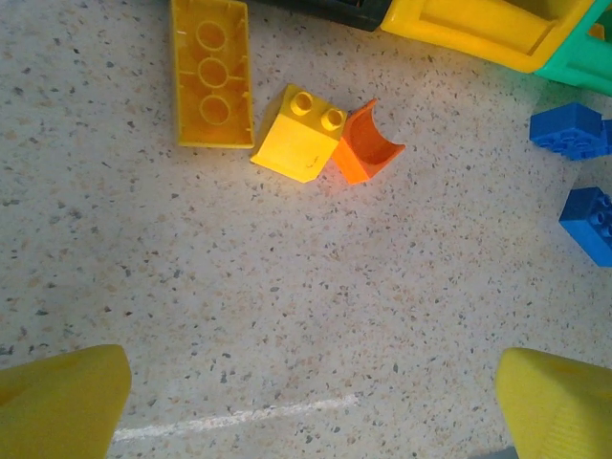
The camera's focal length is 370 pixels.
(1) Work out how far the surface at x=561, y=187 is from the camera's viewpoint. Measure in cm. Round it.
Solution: The camera is 29 centimetres from the surface at x=561, y=187.
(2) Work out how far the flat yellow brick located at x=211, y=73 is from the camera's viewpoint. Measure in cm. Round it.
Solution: The camera is 16 centimetres from the flat yellow brick located at x=211, y=73.
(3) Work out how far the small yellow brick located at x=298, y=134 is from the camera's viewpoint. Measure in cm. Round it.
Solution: The camera is 17 centimetres from the small yellow brick located at x=298, y=134.
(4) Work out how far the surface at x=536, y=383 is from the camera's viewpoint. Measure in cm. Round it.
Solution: The camera is 8 centimetres from the surface at x=536, y=383.
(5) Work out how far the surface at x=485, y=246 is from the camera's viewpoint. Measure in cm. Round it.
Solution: The camera is 25 centimetres from the surface at x=485, y=246.
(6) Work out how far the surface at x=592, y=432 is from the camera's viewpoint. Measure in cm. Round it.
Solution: The camera is 6 centimetres from the surface at x=592, y=432.
